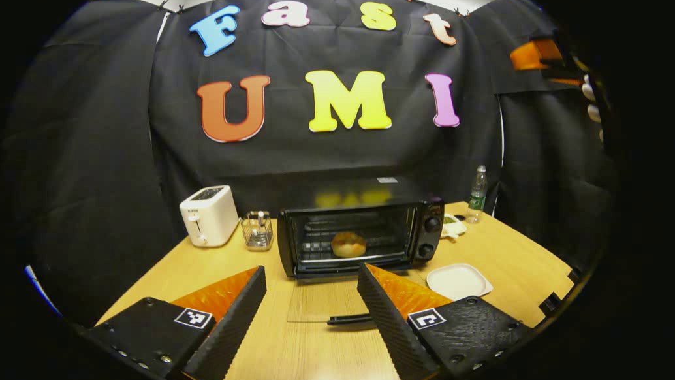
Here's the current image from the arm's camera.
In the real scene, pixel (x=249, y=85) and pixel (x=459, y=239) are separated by 928 mm, point to point.
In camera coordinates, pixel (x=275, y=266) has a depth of 459 mm.
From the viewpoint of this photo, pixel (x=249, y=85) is 646 mm away.
